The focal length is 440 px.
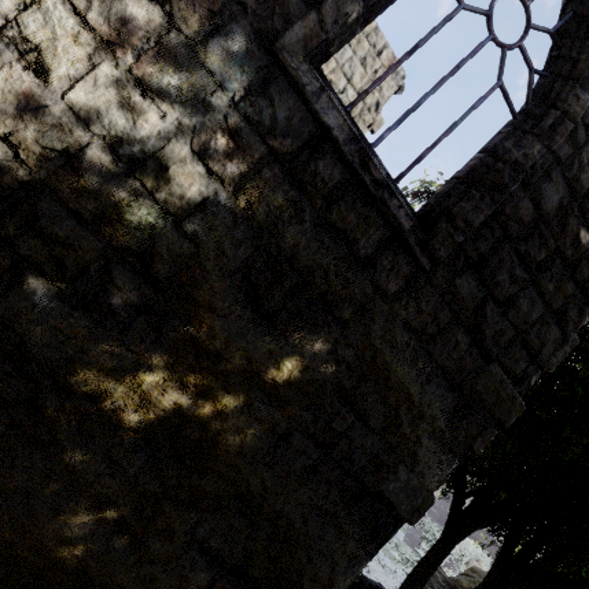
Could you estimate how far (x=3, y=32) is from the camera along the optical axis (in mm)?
2358

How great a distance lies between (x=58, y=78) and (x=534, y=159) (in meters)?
3.70

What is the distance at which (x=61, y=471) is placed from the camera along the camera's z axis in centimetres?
307

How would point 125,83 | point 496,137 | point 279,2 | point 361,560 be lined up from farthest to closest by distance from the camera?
point 361,560 > point 496,137 > point 279,2 > point 125,83

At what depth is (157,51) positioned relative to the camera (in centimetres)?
264

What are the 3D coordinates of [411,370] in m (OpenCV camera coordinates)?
(1.03, 0.66, 3.93)

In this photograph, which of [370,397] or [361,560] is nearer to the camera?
[370,397]

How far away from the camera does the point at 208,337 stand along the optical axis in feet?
10.5

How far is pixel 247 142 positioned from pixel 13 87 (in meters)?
1.39

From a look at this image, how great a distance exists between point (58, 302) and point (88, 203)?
2.17 feet

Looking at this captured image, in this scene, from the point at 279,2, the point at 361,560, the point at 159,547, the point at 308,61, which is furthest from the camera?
the point at 361,560

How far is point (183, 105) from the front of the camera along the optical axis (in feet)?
9.06

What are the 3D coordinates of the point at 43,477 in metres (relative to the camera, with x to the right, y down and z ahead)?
(-1.70, 1.22, 3.04)

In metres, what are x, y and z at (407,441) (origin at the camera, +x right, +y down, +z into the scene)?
(1.04, 1.34, 4.13)

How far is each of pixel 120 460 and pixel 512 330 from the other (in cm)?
361

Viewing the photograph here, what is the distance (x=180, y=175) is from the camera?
9.40ft

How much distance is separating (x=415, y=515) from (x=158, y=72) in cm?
438

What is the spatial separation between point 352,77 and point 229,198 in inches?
278

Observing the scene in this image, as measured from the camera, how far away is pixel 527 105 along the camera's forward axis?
394 cm

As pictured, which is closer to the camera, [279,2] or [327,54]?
[279,2]

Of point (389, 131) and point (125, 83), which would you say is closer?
point (125, 83)

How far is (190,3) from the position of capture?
2.63 meters

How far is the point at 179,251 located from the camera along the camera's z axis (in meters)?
2.97
